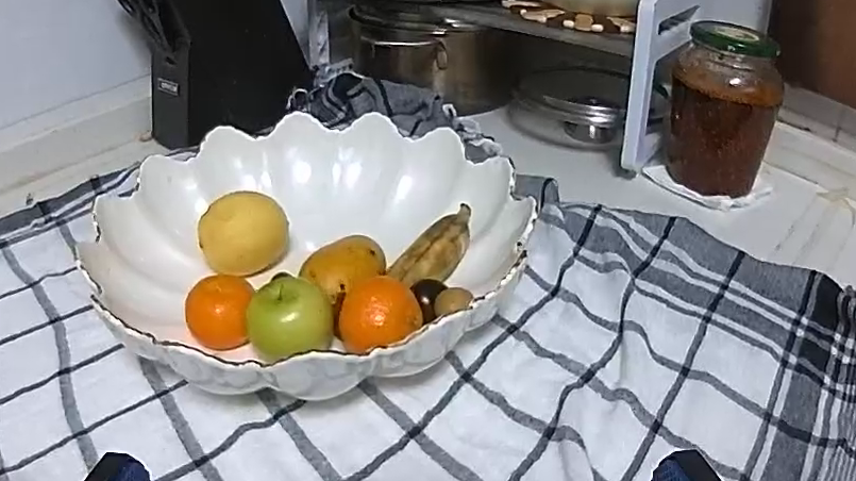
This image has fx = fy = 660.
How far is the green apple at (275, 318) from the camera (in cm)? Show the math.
Real size ≈ 4.9 cm
Edge pixels: (245, 326), (331, 305)
Size in the image = √((331 - 245)² + (326 - 305)²) = 89 px
Depth = focal length · real size / size in the image = 660 · 4.9 / 89 = 36.3 cm
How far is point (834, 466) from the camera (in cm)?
28.1
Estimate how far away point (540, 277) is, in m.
0.447
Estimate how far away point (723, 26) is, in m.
0.509
